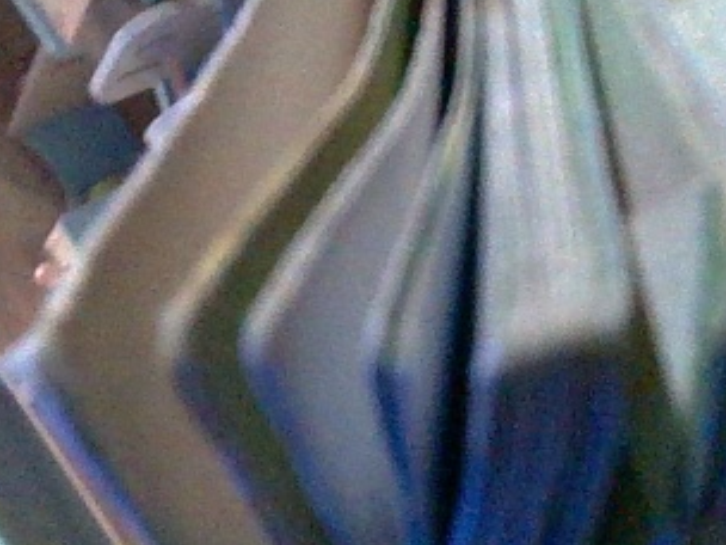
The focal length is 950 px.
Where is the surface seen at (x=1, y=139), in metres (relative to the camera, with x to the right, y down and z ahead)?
(-0.338, -0.124, 0.882)

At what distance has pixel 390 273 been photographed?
7.0 cm

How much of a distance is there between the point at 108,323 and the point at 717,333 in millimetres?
43

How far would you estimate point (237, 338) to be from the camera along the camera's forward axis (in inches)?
2.63

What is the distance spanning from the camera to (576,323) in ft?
0.221

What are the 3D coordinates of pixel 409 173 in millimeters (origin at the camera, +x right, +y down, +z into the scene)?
(4, -8, 72)

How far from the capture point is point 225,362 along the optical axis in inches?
2.62

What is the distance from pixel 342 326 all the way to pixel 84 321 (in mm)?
18

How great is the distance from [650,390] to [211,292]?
0.032 metres

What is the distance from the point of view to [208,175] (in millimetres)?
70

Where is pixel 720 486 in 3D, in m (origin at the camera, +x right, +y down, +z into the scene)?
(0.025, 0.015, 0.067)

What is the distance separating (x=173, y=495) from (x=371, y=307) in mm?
19

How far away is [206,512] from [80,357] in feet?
0.047

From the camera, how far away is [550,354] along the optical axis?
0.067m

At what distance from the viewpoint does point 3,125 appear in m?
0.886

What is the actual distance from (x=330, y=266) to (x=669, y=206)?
0.083 ft

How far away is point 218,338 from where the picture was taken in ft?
0.219

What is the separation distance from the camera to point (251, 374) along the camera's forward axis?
0.067 meters
